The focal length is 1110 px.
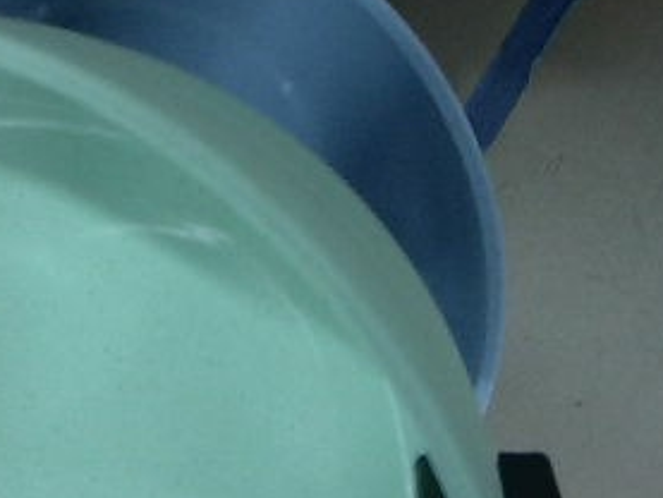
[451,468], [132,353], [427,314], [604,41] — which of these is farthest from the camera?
[604,41]

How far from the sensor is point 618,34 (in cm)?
24.2

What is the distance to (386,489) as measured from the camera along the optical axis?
17.8 cm

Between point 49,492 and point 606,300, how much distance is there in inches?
5.38

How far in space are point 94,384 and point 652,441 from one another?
0.15 metres

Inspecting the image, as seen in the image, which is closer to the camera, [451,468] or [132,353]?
[451,468]

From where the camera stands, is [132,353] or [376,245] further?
[132,353]

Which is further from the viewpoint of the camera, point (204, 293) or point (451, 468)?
point (204, 293)

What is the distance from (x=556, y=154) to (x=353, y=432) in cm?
10.2

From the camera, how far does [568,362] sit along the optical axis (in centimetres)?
27.5

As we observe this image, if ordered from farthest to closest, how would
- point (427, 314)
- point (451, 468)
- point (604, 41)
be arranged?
point (604, 41)
point (427, 314)
point (451, 468)

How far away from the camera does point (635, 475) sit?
287 mm

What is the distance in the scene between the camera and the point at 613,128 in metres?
0.25

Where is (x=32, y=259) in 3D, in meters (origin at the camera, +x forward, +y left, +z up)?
(0.187, 0.049, -0.002)

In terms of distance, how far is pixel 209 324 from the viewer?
0.18m

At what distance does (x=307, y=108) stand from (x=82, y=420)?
0.08m

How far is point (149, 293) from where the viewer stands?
0.610ft

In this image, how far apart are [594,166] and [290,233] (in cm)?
11.6

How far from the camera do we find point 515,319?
271 millimetres

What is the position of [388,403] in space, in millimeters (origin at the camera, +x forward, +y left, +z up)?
(174, -9, -24)

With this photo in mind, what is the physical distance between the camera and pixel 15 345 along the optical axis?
0.631ft

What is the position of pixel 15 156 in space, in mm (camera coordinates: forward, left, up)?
(178, 50, 15)

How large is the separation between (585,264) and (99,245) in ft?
0.42
